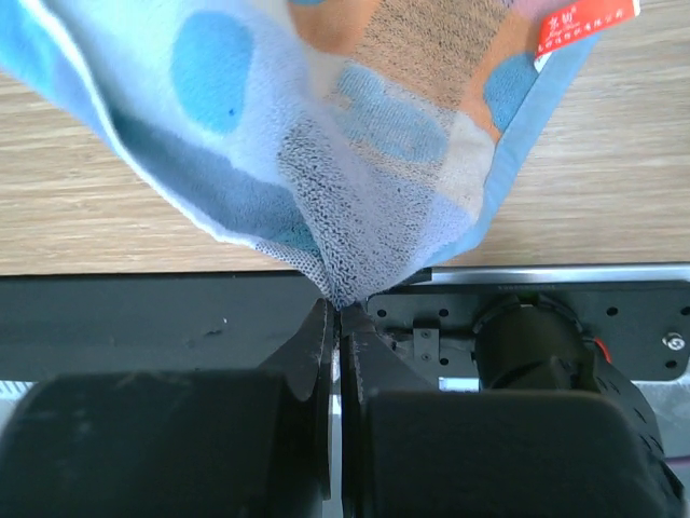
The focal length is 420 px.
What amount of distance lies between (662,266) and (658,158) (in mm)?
67

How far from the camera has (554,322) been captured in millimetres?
230

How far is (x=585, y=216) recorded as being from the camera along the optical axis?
0.24 metres

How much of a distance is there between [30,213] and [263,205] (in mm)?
226

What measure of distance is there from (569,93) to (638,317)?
5.67 inches

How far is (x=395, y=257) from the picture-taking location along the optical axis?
0.16m

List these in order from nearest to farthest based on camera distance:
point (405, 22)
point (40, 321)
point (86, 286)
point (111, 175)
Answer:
point (405, 22), point (111, 175), point (86, 286), point (40, 321)

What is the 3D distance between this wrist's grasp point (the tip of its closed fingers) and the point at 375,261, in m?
0.02

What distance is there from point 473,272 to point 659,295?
107 mm

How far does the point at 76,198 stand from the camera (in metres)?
0.29

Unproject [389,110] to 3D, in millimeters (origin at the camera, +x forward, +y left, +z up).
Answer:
(207, -21, 73)

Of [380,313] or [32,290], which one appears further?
[32,290]

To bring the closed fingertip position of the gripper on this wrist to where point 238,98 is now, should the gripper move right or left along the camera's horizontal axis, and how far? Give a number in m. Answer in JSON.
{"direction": "left", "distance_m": 0.042}

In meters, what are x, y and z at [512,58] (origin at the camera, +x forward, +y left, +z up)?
(0.204, -0.081, 0.097)

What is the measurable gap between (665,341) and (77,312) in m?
0.42

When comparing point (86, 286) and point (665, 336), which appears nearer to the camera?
point (665, 336)

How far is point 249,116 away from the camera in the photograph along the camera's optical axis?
0.570 feet

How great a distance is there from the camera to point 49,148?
0.27m

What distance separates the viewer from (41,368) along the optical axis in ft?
1.22

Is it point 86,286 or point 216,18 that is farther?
point 86,286

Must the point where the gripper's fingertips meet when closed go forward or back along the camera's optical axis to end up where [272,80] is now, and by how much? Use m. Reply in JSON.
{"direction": "forward", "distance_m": 0.023}

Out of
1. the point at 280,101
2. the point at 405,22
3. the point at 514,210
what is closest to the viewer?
the point at 280,101

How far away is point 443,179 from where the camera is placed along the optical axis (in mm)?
197

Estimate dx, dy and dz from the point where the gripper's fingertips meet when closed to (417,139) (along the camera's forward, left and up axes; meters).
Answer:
(0.054, -0.037, 0.075)

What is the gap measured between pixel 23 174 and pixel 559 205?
0.35 metres

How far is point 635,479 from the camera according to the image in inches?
1.16

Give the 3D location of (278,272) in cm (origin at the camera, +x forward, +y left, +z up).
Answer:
(29.5, 4.7, -1.0)
